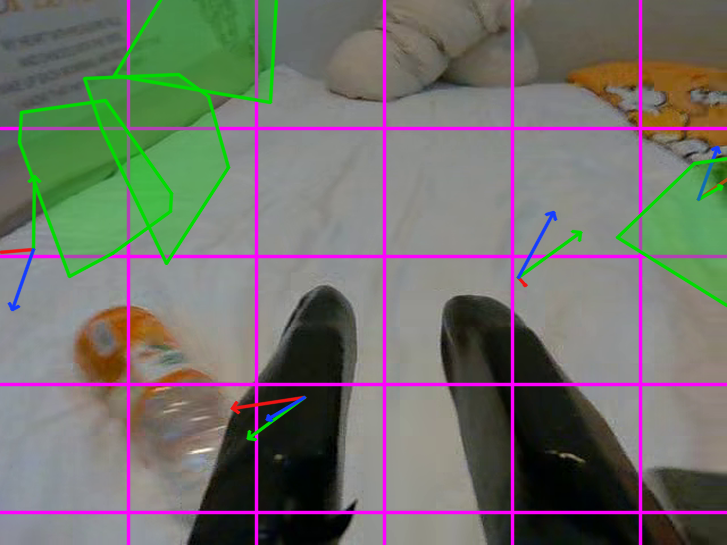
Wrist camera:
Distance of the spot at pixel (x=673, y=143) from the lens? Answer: ~0.681 m
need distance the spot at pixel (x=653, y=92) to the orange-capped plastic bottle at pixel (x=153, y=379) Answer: ~0.999 m
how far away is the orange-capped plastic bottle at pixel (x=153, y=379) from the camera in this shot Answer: ~0.257 m
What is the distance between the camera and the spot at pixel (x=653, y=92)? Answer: ~0.872 m
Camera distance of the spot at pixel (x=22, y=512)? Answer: ~0.240 m
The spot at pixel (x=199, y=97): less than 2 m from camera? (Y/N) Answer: Y
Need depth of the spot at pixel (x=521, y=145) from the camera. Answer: ~0.685 m
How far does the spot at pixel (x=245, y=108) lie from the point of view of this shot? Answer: ~0.845 m
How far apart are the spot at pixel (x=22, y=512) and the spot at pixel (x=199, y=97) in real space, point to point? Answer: ~0.754 m
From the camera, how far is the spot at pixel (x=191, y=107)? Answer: ~0.817 m
